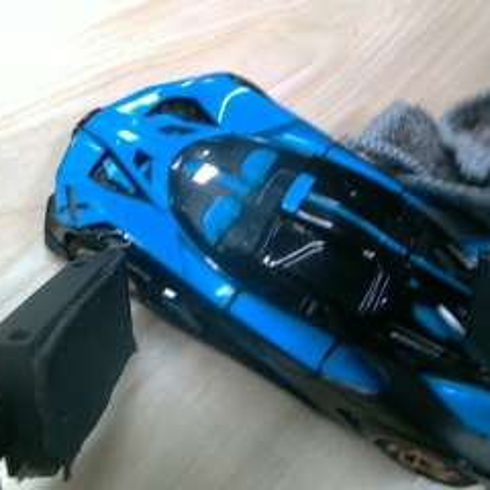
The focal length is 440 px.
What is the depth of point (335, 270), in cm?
10.5
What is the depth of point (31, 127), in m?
0.137
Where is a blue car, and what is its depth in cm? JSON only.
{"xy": [295, 260], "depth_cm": 10.6}
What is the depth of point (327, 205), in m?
0.110
